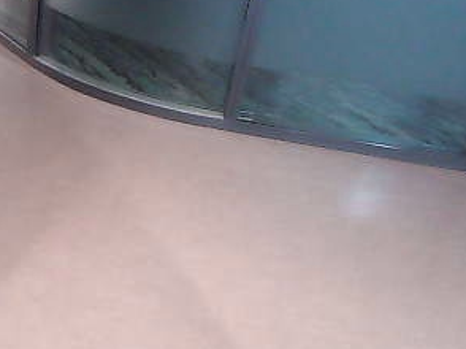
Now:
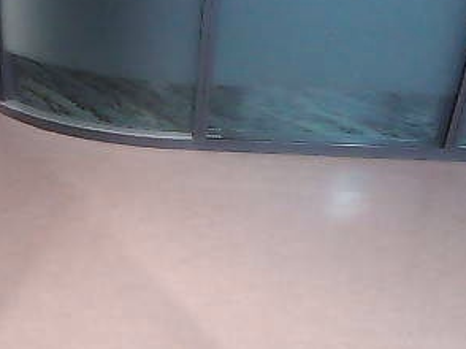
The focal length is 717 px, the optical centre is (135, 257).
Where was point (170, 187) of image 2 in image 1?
[194, 165]
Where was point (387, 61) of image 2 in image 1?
[430, 64]
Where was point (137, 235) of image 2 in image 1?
[155, 208]
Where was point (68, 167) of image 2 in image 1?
[95, 131]
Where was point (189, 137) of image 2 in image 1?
[220, 116]
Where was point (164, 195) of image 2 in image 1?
[187, 172]
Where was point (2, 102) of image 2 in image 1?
[37, 57]
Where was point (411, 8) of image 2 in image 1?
[462, 14]
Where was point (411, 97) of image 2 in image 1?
[449, 104]
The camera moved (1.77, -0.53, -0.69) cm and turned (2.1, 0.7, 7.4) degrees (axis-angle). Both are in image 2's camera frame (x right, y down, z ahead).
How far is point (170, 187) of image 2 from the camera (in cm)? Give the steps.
Match in image 1: (194, 165)
Lens distortion: small
Without the rotation = (194, 165) rotated by (-2.1, -0.7, -7.4) degrees = (174, 185)
Shift in x = 174 - 170 = 4 px, too small to triangulate
Estimated depth ≈ 242.5 cm
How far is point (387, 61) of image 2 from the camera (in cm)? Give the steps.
Match in image 1: (430, 64)
Lens distortion: small
Without the rotation = (430, 64) rotated by (-2.1, -0.7, -7.4) degrees = (392, 58)
Shift in x = 392 - 387 = 5 px, too small to triangulate
Estimated depth ≈ 255.8 cm
